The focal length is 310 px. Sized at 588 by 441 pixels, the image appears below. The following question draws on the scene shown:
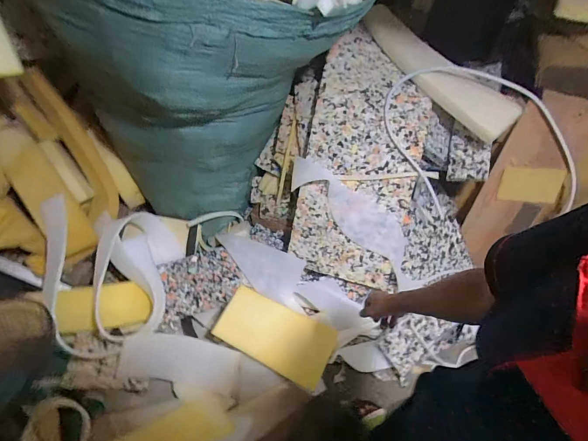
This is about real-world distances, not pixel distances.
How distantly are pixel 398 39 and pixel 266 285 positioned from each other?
4.241ft

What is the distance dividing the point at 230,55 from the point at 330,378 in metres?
1.199

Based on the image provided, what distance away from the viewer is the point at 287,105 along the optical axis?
51.72 inches

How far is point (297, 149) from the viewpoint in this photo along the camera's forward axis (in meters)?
1.298

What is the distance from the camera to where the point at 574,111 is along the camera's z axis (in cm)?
112.4

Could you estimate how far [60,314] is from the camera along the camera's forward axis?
1158 mm

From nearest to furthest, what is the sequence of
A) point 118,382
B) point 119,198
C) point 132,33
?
1. point 132,33
2. point 118,382
3. point 119,198

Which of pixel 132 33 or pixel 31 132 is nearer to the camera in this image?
pixel 132 33

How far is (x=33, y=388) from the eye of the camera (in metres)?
1.027

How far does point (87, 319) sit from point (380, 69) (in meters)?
1.532

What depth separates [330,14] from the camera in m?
0.742

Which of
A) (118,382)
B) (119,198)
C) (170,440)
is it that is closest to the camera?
(170,440)

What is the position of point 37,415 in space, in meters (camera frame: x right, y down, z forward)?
(-0.812, 0.618, 0.975)

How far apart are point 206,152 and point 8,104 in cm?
75.4

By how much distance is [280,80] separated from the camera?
1.018 metres

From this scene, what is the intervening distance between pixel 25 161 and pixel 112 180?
0.300 meters

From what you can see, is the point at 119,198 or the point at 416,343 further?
the point at 119,198

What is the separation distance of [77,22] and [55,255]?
920mm

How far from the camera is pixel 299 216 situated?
1287 mm

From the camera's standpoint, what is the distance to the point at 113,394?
114.8 cm

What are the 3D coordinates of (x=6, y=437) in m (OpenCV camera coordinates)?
(-0.856, 0.648, 0.917)

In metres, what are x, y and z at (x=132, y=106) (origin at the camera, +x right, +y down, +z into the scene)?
(-0.477, -0.337, 0.907)

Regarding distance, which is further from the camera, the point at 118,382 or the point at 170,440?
the point at 118,382
